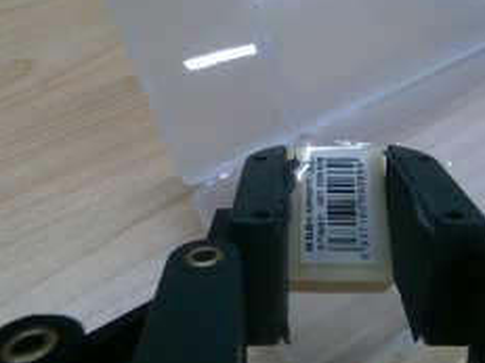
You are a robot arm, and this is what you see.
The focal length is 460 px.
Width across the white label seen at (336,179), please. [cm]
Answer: 1.5 centimeters.
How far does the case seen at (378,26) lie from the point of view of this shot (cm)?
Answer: 17.1 centimeters.
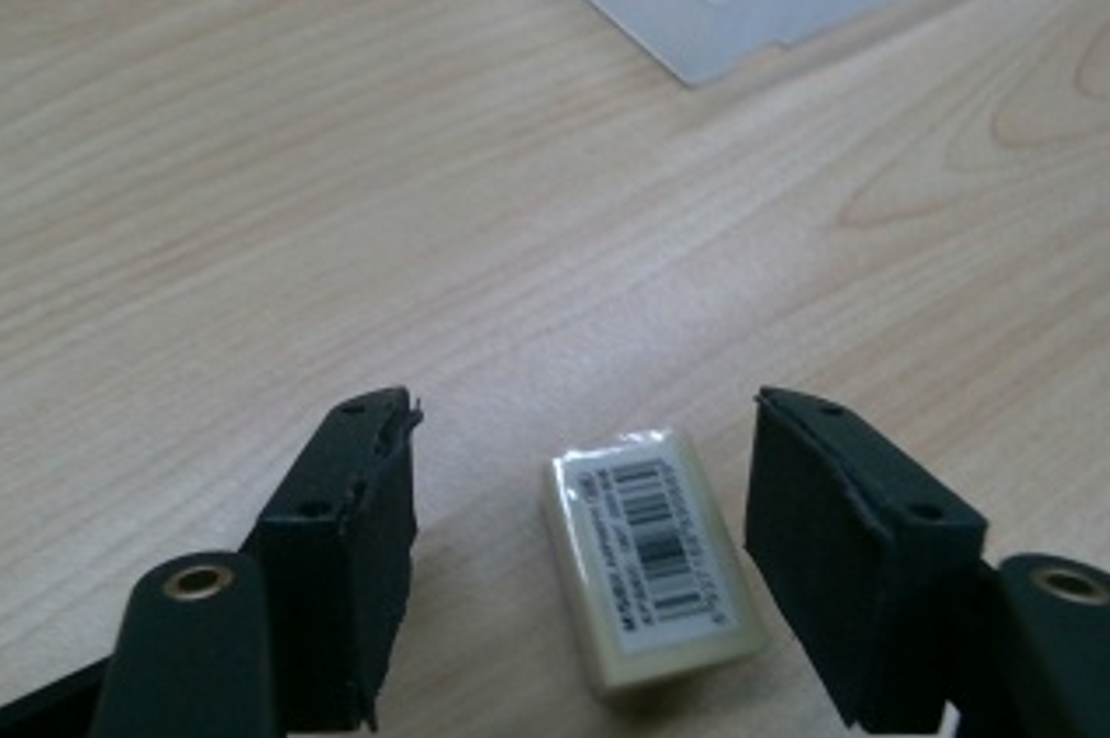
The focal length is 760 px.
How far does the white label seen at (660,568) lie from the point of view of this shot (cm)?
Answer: 10.4 centimeters.
